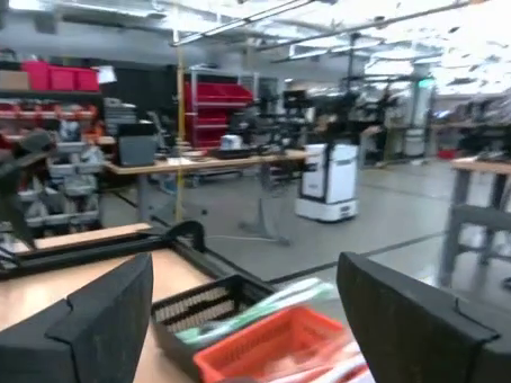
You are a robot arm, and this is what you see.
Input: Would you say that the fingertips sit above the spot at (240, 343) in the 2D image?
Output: Yes.
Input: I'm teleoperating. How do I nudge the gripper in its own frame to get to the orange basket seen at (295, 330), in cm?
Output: Shift 8.6 cm right, 22.0 cm down and 23.8 cm forward.
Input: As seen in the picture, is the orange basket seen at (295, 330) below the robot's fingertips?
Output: Yes.
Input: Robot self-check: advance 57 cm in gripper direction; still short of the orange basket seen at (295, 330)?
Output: No
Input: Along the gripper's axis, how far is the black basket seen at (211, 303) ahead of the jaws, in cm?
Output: Approximately 30.3 cm.
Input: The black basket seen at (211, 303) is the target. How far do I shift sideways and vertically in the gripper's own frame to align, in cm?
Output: In gripper coordinates, pointing the fingers straight at the black basket seen at (211, 303) calls for a shift of 0.8 cm left and 23.1 cm down.
